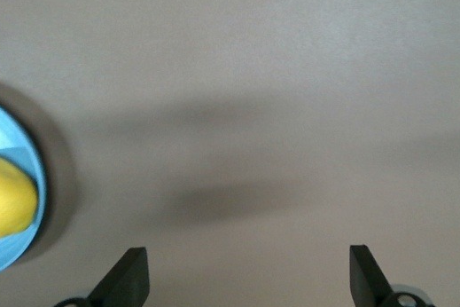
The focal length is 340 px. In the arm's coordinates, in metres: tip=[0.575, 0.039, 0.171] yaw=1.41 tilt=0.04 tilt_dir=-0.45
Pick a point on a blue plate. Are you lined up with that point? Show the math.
Blue plate: pixel (9, 142)
Going straight down, the gripper lands at: (262, 157)
Error right in the picture ≈ -0.244 m
Error up in the picture ≈ 0.021 m
Picture right, in the arm's axes = (cos(yaw), sin(yaw)) = (cos(1.41), sin(1.41)) = (0.160, 0.987)
Picture up, in the arm's axes = (-sin(yaw), cos(yaw)) = (-0.987, 0.160)
Move = error right × picture right + error up × picture up = -0.244 × (0.160, 0.987) + 0.021 × (-0.987, 0.160) = (-0.060, -0.237) m
New position = tip + move = (0.575, 0.039) + (-0.060, -0.237) = (0.515, -0.198) m
Length of the move = √((-0.060)² + (-0.237)²) = 0.244 m
Lined up (within 0.02 m)? 0.244 ≥ 0.02, so no
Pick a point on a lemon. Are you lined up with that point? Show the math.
Lemon: pixel (11, 191)
Going straight down, the gripper lands at: (262, 157)
Error right in the picture ≈ -0.231 m
Error up in the picture ≈ -0.021 m
Picture right, in the arm's axes = (cos(yaw), sin(yaw)) = (cos(1.41), sin(1.41)) = (0.160, 0.987)
Picture up, in the arm's axes = (-sin(yaw), cos(yaw)) = (-0.987, 0.160)
Move = error right × picture right + error up × picture up = -0.231 × (0.160, 0.987) + (-0.021) × (-0.987, 0.160) = (-0.016, -0.231) m
New position = tip + move = (0.575, 0.039) + (-0.016, -0.231) = (0.559, -0.192) m
Length of the move = √((-0.016)² + (-0.231)²) = 0.232 m
Lined up (within 0.02 m)? 0.232 ≥ 0.02, so no
